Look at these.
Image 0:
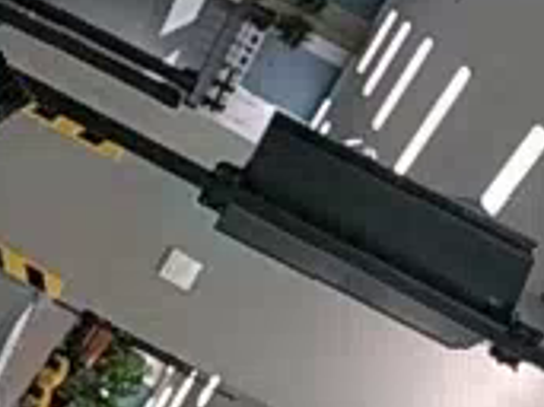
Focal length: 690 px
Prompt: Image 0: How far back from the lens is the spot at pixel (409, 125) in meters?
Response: around 7.14 meters

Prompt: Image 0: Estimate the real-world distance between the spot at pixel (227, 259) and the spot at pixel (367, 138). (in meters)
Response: around 6.33 meters

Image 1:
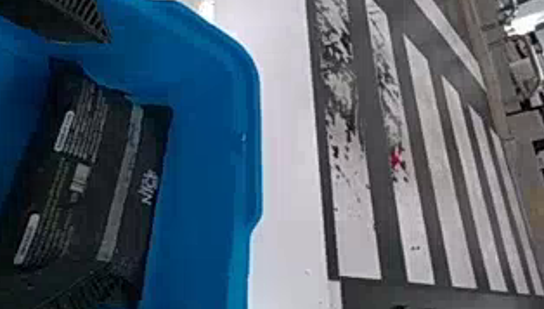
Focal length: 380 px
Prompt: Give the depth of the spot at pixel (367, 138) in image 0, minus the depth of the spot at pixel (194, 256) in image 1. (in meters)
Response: 8.35 meters

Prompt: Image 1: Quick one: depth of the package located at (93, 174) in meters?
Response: around 0.21 meters

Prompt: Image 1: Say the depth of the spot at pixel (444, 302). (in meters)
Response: around 2.53 meters

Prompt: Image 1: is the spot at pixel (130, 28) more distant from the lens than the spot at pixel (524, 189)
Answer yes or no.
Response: no

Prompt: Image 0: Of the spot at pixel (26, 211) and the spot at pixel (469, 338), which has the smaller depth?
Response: the spot at pixel (469, 338)

